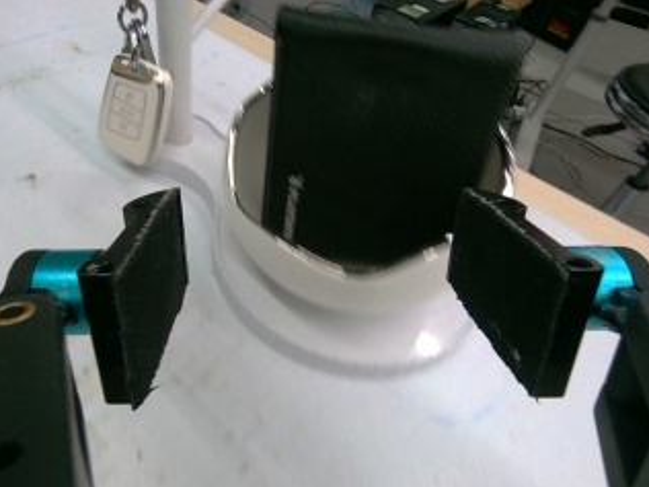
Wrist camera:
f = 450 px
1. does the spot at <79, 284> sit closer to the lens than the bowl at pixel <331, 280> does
yep
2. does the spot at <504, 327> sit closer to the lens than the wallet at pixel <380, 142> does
yep
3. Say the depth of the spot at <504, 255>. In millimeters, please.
95 mm
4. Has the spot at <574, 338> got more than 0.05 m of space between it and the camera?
yep
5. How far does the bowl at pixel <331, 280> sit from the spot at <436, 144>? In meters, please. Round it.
0.07 m
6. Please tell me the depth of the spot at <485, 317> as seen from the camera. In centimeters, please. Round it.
10 cm
